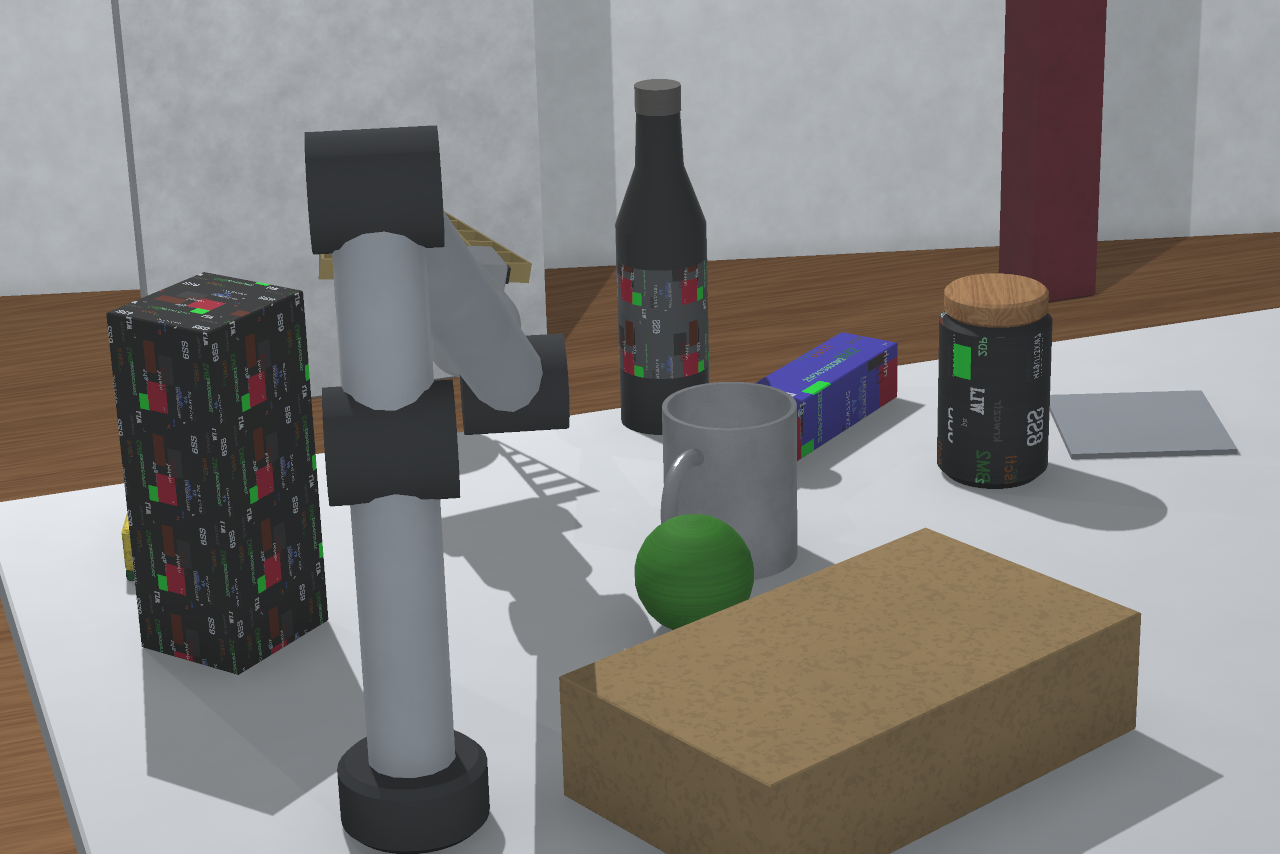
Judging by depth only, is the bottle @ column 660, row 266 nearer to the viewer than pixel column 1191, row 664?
no
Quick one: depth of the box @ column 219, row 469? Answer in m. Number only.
1.38
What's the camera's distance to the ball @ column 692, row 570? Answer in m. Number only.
1.42
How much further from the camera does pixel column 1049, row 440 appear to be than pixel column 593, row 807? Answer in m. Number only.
0.44
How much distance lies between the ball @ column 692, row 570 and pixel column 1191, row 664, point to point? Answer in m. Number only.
0.27
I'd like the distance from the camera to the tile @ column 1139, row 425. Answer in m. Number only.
1.72
